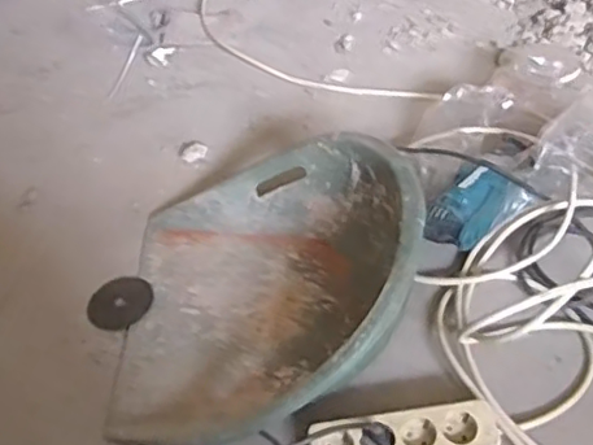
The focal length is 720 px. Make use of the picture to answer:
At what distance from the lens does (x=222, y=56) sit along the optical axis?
4.610 ft

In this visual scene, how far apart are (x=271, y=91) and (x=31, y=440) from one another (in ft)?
2.410

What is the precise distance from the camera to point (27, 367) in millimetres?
915

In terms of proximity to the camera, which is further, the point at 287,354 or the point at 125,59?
the point at 125,59

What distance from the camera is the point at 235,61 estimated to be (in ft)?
4.575

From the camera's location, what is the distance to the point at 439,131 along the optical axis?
3.718 ft

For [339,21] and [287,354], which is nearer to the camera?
[287,354]

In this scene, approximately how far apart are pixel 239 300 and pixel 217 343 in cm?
7.4

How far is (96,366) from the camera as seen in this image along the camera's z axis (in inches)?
35.58

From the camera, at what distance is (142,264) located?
1014 millimetres

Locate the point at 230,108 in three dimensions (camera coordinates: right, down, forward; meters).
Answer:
(-0.117, -0.203, 1.281)

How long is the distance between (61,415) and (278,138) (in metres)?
0.564

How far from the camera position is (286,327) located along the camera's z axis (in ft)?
3.045

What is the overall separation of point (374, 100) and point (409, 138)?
0.316ft

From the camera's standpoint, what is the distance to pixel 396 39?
142.5 centimetres

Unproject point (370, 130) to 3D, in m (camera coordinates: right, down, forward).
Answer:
(0.123, -0.153, 1.197)

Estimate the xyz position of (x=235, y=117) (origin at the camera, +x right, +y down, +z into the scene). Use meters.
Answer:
(-0.106, -0.183, 1.258)

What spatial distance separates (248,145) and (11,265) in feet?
1.334

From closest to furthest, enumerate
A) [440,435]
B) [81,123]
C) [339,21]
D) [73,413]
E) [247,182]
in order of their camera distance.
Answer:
1. [440,435]
2. [73,413]
3. [247,182]
4. [81,123]
5. [339,21]

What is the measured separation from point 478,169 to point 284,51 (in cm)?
56.1

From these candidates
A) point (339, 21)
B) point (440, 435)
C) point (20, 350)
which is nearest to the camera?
point (440, 435)

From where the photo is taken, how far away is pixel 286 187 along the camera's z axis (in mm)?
1052

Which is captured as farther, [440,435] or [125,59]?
[125,59]
